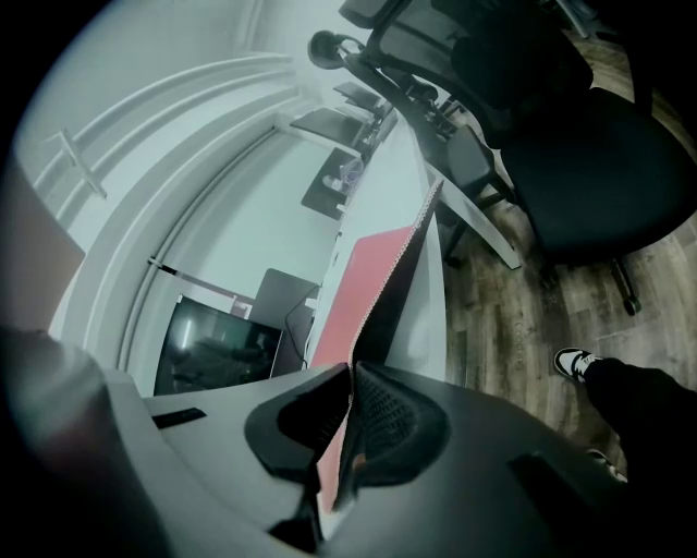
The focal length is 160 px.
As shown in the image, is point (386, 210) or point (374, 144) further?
point (374, 144)

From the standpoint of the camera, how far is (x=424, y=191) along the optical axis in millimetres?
238

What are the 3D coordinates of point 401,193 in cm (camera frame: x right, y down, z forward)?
(10.0, -17.9, 30.5)

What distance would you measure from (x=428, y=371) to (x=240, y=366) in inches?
20.40

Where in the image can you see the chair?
[566,120]

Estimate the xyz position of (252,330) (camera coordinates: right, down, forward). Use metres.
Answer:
(-0.309, 0.152, 0.459)

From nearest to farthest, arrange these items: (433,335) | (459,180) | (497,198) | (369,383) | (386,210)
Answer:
(369,383)
(433,335)
(459,180)
(386,210)
(497,198)

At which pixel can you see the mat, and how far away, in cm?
(377, 273), 29.9 cm

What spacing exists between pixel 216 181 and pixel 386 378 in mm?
1643

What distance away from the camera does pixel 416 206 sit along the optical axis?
236 millimetres

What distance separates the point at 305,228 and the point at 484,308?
123.6 cm

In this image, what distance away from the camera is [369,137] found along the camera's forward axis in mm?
919

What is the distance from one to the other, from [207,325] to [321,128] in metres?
0.999

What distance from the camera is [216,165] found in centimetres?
93.1

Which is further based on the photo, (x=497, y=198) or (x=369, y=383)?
(x=497, y=198)

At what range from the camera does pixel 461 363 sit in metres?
0.742

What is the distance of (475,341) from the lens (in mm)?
719

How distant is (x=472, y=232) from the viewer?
93.9 cm

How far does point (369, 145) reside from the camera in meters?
0.884
